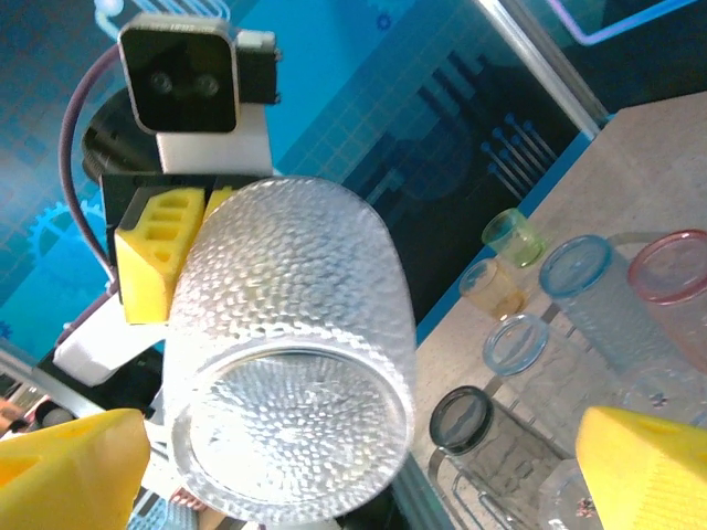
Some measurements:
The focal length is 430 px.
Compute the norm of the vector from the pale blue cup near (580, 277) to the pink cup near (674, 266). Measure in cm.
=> 7.4
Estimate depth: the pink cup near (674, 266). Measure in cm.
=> 28.6
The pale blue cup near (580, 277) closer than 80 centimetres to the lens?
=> yes
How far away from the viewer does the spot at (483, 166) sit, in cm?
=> 85.1
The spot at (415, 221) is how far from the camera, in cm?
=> 84.1
